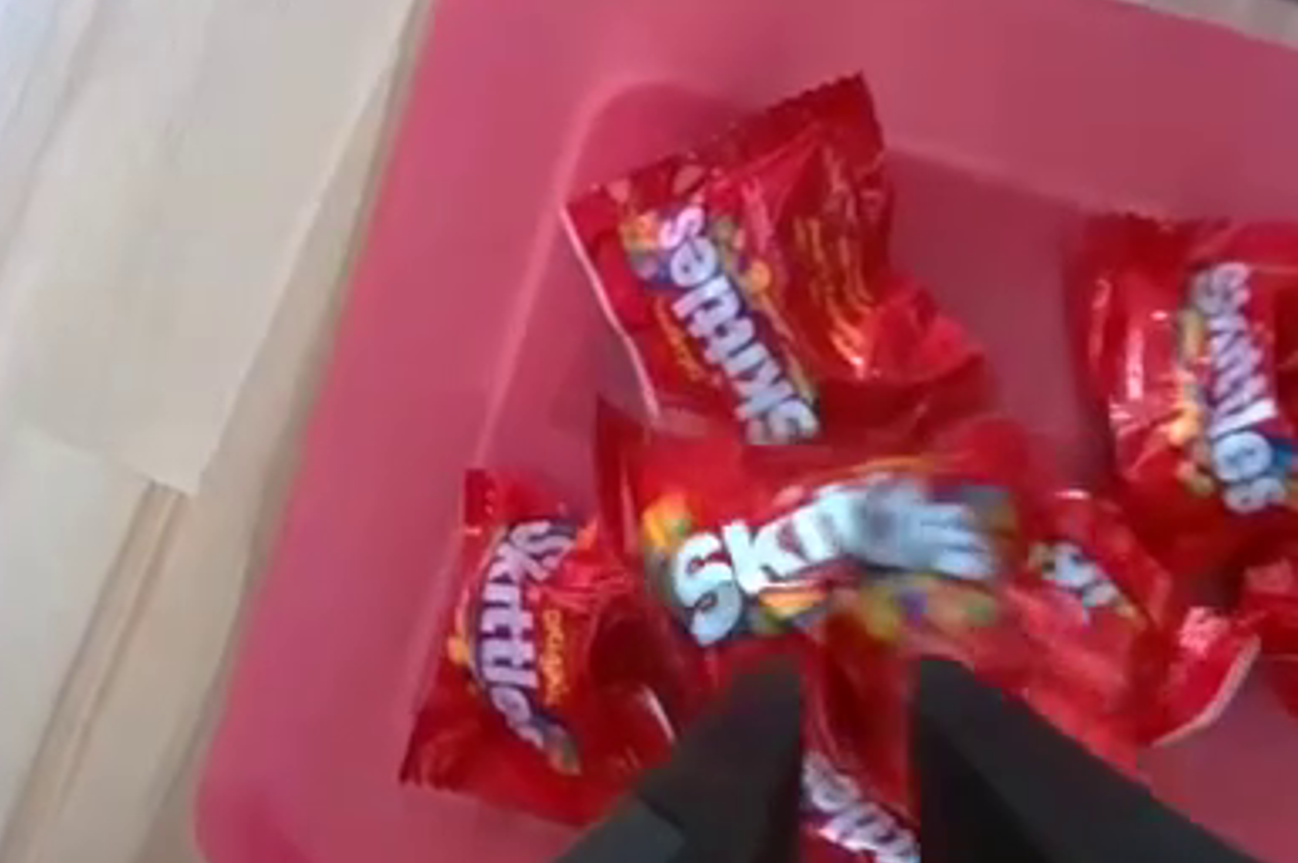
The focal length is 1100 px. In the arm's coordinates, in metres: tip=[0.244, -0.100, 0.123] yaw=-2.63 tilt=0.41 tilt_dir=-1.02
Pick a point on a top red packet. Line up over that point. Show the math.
Top red packet: at (793, 345)
Where the gripper would land: (831, 656)
Offset right in the picture ≈ -0.007 m
Offset up in the picture ≈ 0.061 m
Picture right, in the arm's axes = (cos(yaw), sin(yaw)) = (cos(-2.63), sin(-2.63)) = (-0.872, -0.490)
Picture up, in the arm's axes = (-sin(yaw), cos(yaw)) = (0.490, -0.872)
Move = offset right · picture right + offset up · picture up = -0.007 · (-0.872, -0.490) + 0.061 · (0.490, -0.872) = (0.036, -0.050) m
New position = tip + move = (0.244, -0.100) + (0.036, -0.050) = (0.280, -0.150) m
Length of the move = √(0.036² + (-0.050)²) = 0.062 m
Already lined up (within 0.02 m)? 0.062 ≥ 0.02, so no
